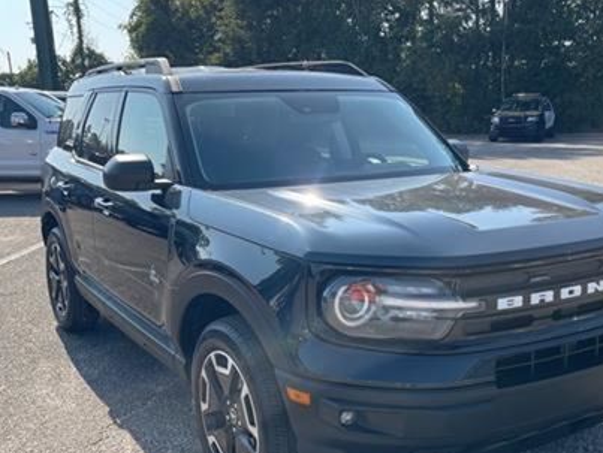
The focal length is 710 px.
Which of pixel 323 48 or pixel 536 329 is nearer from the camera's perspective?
pixel 536 329

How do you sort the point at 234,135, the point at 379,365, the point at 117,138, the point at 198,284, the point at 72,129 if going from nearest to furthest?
the point at 379,365 → the point at 198,284 → the point at 234,135 → the point at 117,138 → the point at 72,129

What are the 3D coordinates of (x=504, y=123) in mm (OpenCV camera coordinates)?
(7072, -3574, 24894)

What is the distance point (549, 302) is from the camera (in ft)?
8.57

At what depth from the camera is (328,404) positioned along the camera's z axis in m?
2.44

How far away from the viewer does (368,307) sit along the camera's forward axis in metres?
2.48

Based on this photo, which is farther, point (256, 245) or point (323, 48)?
point (323, 48)

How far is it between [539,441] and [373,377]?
0.79 meters

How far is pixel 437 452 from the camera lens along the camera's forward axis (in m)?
2.43

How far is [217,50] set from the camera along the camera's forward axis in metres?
34.0

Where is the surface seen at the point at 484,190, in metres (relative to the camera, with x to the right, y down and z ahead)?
(0.85, -0.17, 3.33)

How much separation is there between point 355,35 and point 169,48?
29.3ft

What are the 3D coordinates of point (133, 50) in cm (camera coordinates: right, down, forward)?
(-823, -865, 3530)

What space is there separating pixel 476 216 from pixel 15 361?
3581mm

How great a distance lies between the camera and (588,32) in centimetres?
3088

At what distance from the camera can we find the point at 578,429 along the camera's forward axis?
2854 mm

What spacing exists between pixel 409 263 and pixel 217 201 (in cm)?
107

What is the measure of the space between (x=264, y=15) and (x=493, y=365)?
105 ft

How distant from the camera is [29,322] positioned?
5.85 meters

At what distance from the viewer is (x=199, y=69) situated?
4.40 m

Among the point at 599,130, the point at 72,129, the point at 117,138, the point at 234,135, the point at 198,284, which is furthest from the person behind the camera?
the point at 599,130

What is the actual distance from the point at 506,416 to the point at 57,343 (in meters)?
3.85

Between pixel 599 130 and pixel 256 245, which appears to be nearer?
pixel 256 245
